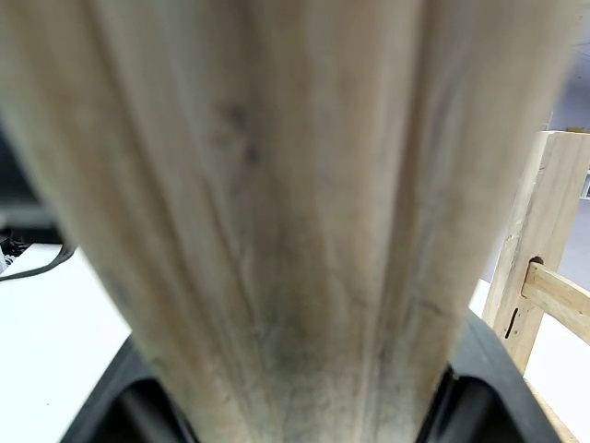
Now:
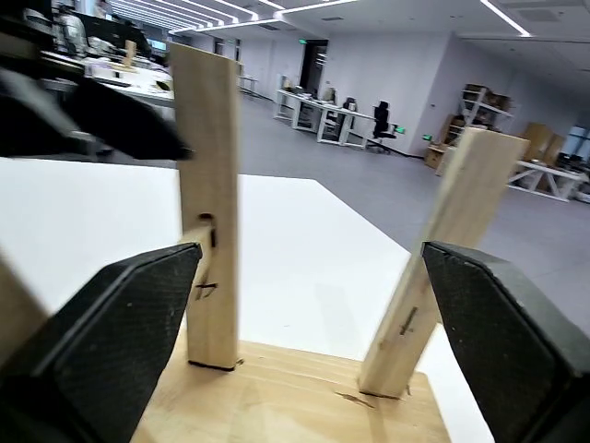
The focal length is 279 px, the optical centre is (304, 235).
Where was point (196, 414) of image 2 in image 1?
out of view
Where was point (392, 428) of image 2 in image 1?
out of view
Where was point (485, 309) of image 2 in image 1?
on the gripper
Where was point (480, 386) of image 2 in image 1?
on the gripper
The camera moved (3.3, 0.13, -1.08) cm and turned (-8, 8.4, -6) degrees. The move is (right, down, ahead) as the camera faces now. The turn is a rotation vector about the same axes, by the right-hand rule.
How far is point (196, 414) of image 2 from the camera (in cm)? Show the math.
Same point in image 1: out of view, so can't triangulate
Depth ≈ 19.0 cm
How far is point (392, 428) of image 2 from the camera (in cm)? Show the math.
Same point in image 1: out of view, so can't triangulate
Depth ≈ 20.3 cm
